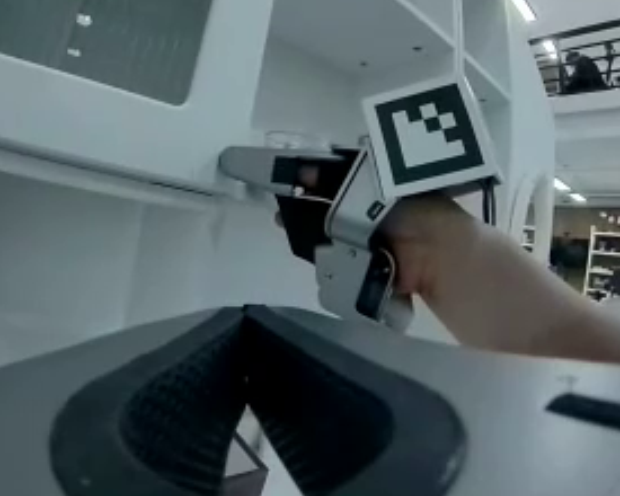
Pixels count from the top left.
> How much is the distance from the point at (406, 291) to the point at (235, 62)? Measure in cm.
22.4 centimetres
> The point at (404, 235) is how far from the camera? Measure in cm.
22.2 centimetres
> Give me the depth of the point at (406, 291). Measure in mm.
243 millimetres
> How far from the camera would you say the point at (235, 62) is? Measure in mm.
252 millimetres
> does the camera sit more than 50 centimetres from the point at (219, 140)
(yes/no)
No
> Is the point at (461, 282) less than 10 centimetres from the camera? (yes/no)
No
